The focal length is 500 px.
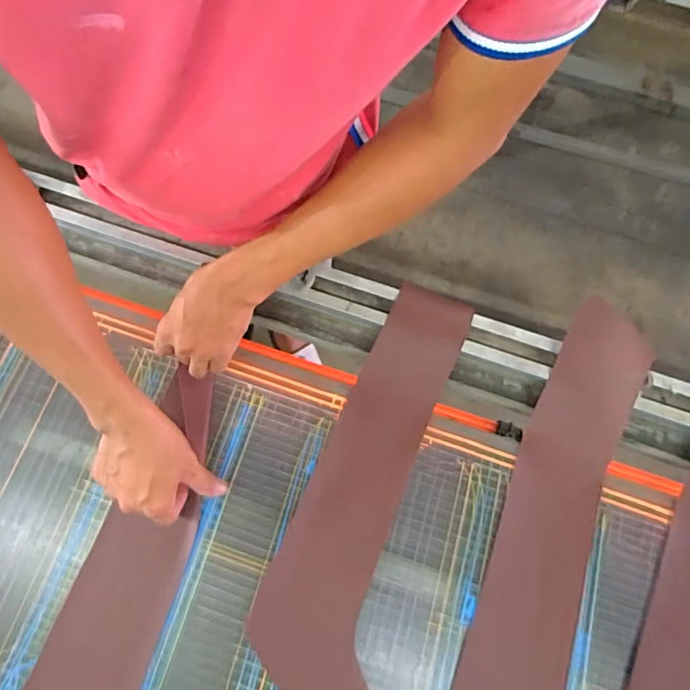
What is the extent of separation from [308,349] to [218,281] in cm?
81.9

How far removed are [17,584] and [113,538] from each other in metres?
0.103

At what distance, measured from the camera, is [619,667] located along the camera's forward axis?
0.562 meters

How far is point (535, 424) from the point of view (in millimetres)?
608

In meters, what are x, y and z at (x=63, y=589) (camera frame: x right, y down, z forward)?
(-0.288, 0.246, 0.491)

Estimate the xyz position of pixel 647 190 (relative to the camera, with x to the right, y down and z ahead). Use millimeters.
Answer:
(894, -473, 1609)

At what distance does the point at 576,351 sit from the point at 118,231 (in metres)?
0.542

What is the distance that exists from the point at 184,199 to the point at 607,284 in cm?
143.6

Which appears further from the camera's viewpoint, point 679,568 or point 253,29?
point 679,568

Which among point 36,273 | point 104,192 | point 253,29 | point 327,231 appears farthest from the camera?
point 104,192

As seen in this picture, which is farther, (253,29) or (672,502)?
(672,502)

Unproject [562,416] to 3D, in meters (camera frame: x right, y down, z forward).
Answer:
(0.234, 0.075, 0.595)

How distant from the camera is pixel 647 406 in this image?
625 mm

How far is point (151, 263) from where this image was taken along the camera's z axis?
595 mm

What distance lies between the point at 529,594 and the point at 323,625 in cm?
21.8

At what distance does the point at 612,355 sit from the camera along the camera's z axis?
0.577m

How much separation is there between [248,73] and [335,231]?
17.9 centimetres

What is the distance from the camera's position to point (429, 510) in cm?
57.4

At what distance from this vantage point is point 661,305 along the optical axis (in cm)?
152.0

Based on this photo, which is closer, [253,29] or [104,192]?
[253,29]

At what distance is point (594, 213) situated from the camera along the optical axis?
1.611 m

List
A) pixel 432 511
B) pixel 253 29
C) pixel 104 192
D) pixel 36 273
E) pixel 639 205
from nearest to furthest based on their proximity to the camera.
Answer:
pixel 253 29 < pixel 36 273 < pixel 104 192 < pixel 432 511 < pixel 639 205

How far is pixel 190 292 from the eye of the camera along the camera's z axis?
47.9 cm
